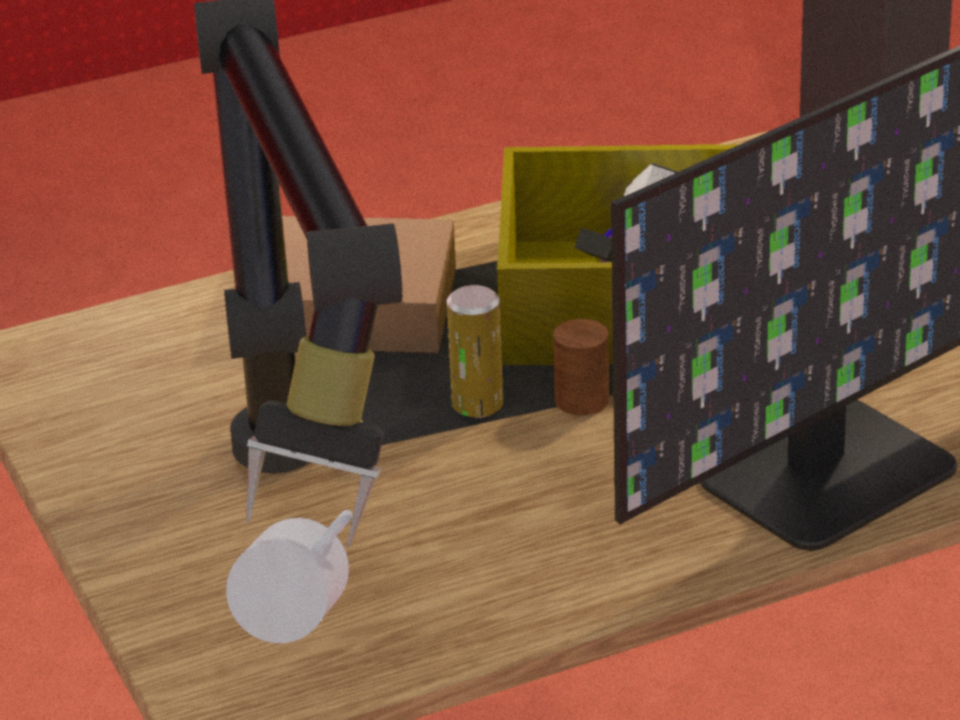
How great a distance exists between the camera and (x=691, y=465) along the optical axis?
2.661 m

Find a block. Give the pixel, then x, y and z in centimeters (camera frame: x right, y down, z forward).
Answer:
[594, 244], at (12.2, -12.3, 301.2)

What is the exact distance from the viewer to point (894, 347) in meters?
2.791

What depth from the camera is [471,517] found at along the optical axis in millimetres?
2780

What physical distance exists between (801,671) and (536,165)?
106.7 cm

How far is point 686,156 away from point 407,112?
2.221 meters

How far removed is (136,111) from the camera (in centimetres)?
536.2

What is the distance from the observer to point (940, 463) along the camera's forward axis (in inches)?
110.66

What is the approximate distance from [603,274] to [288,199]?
517mm

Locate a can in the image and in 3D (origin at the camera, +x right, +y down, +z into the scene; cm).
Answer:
[475, 351], at (-0.5, -0.9, 287.2)

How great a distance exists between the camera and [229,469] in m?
2.863

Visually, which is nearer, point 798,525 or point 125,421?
point 798,525

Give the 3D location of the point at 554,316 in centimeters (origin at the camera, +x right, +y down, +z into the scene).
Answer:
(7.8, -4.6, 296.8)

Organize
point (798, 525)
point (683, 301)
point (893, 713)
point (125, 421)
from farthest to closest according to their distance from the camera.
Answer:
point (893, 713) > point (125, 421) > point (798, 525) > point (683, 301)

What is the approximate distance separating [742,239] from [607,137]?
2.659 m

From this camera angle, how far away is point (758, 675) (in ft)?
12.825

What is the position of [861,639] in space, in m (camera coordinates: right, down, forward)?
(0.535, 0.392, 3.967)

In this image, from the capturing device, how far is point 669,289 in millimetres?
2533
